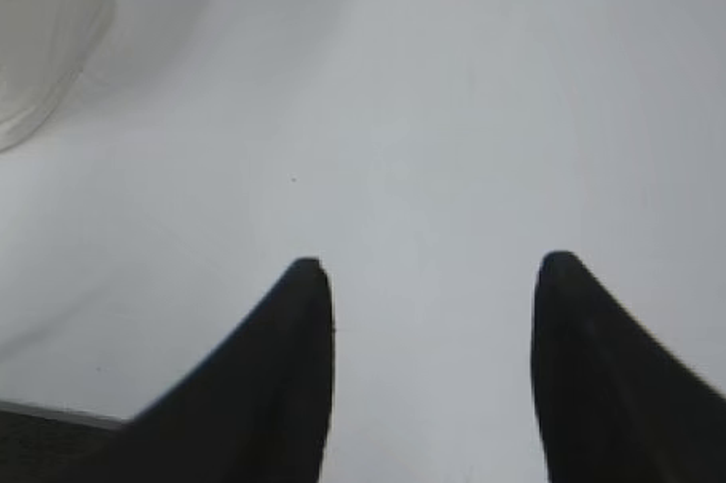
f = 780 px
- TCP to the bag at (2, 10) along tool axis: 0.26 metres
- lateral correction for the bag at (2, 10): Left
